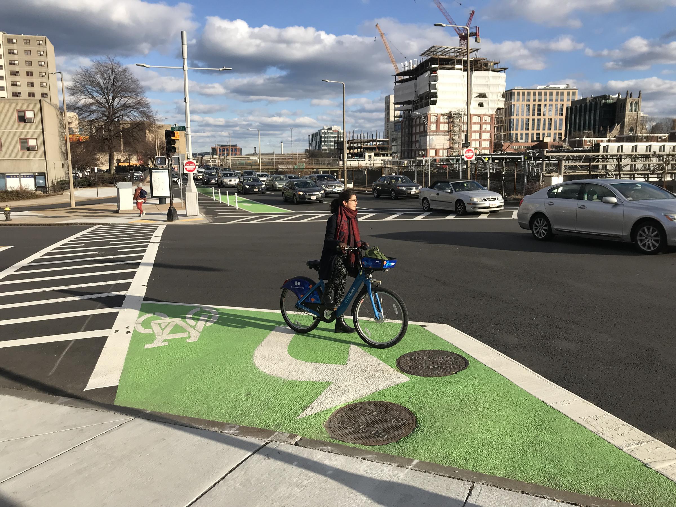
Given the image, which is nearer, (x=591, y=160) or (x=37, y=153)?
(x=591, y=160)

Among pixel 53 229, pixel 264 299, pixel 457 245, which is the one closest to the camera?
pixel 264 299

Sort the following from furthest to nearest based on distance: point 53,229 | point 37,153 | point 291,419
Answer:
point 37,153 → point 53,229 → point 291,419

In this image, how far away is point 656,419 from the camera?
4184mm

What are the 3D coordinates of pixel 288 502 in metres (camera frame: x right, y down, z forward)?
(-0.30, 1.50, 3.17)

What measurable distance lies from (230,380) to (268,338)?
1.30 metres

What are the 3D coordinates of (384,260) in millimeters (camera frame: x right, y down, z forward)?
(504, 81, 5684)

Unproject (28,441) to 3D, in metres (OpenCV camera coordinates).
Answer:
(-2.37, 1.44, 4.03)

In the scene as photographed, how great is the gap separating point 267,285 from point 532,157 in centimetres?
4441

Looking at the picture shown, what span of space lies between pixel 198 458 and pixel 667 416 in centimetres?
367

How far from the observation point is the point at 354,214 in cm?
621

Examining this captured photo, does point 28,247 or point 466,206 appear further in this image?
point 466,206

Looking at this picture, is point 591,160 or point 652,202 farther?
point 591,160

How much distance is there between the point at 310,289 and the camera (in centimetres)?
632

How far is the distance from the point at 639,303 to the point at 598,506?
5.37 m

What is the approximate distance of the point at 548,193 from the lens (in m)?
13.7

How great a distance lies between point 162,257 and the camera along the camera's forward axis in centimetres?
1277

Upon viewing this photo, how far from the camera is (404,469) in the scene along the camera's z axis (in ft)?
11.5

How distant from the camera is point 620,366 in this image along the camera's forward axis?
5281mm

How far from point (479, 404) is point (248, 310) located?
13.8 ft

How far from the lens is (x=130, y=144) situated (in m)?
76.5

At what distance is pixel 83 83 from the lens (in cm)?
7181

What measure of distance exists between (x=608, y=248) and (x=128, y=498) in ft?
38.9
